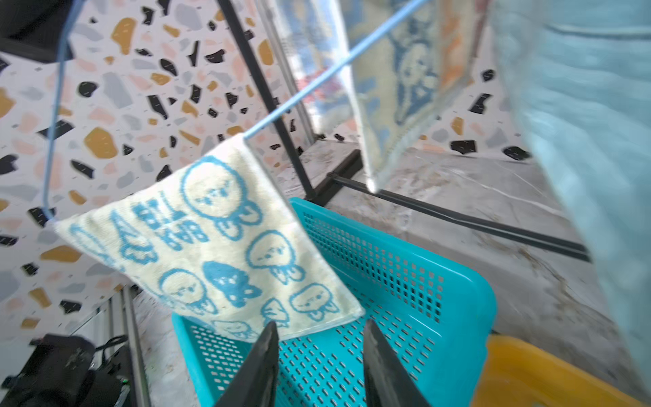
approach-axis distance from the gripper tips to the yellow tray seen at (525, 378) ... 7 centimeters
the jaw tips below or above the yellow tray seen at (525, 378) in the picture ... above
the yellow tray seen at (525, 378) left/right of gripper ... right
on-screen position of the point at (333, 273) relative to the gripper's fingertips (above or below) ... above
